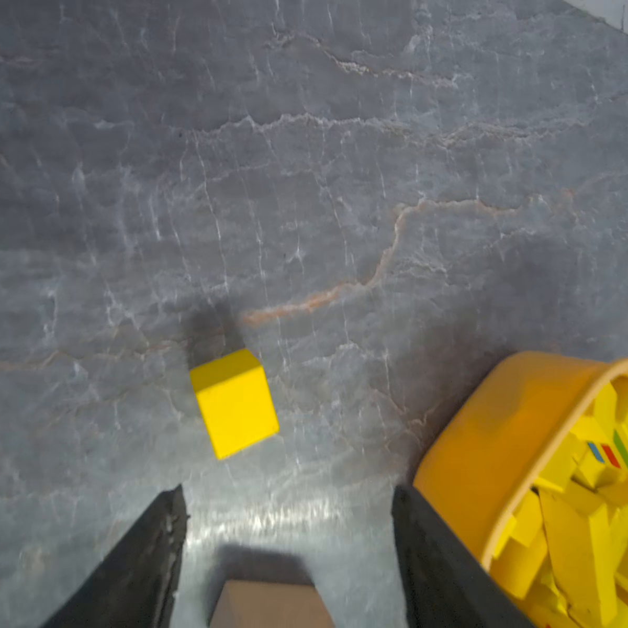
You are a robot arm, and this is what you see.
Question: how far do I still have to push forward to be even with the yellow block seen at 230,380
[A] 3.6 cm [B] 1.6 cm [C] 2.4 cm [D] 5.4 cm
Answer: [D]

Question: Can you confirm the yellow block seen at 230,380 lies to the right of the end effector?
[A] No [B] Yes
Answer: [A]

